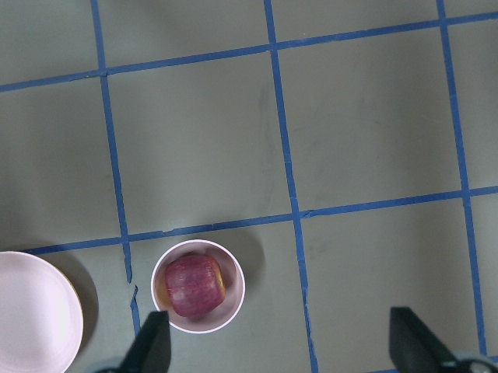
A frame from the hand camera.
The apple located at 194,280, relative to the gripper: left side or right side?
Left
Is the bowl located at 223,314 to the gripper's left or to its right?
Left
